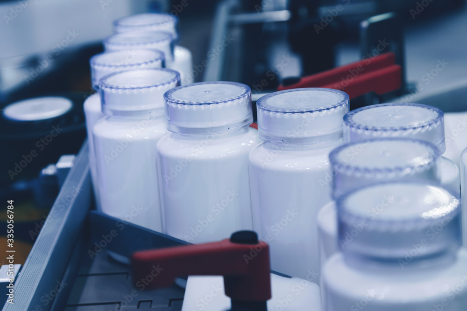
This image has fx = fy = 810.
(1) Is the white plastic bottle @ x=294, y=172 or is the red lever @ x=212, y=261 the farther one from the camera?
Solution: the white plastic bottle
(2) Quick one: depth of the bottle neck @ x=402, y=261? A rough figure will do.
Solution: 35 cm
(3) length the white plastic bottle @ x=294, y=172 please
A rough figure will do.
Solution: 10 cm
